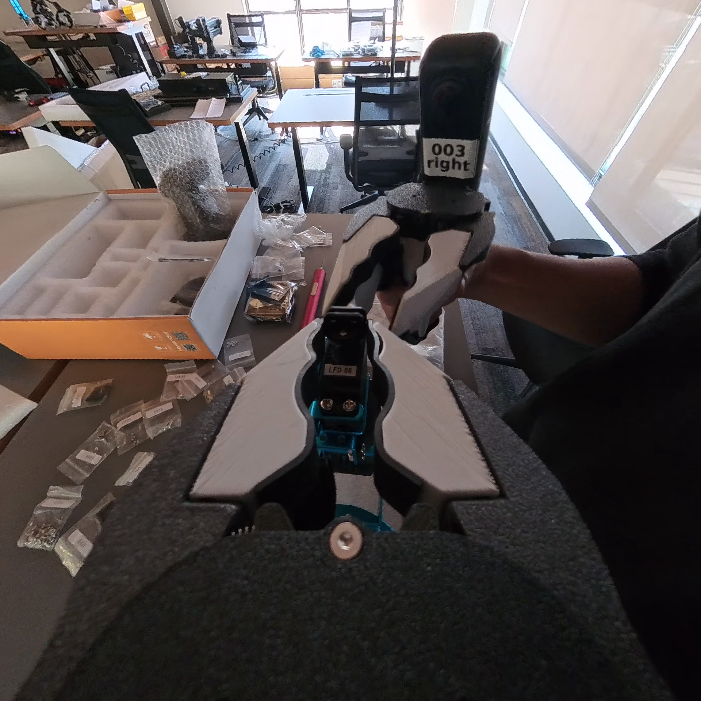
How far back from the lens is the pink screwdriver located at (313,299)? around 18.3 in
Let me know the depth of the surface at (189,24). around 118.1 in
Let me know how far beyond the grey table located at (29,592) the surface at (404,93) sits along the viewing direction. around 55.5 in
Farther one, the surface at (439,292) or the surface at (562,138)? the surface at (562,138)
The surface at (71,242) further away than the surface at (593,454)? Yes or no? yes
